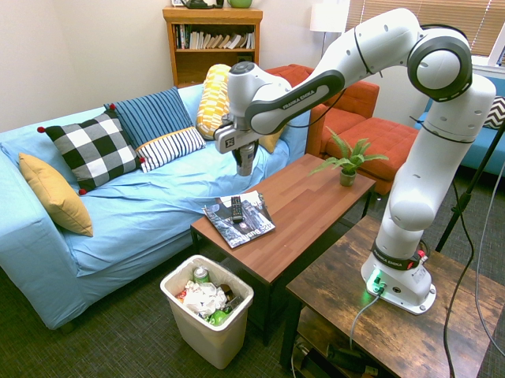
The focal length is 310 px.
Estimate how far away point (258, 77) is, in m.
0.82
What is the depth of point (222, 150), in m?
0.97
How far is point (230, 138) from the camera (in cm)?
95.7
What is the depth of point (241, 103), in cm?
86.4
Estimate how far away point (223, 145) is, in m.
0.96
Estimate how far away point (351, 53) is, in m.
0.67
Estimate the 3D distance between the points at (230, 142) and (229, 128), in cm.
4.6
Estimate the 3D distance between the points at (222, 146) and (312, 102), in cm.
33.2
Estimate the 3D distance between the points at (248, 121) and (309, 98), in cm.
16.7
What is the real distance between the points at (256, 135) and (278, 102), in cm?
27.0
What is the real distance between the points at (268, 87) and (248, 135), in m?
0.20
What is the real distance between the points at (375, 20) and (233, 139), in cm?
49.1
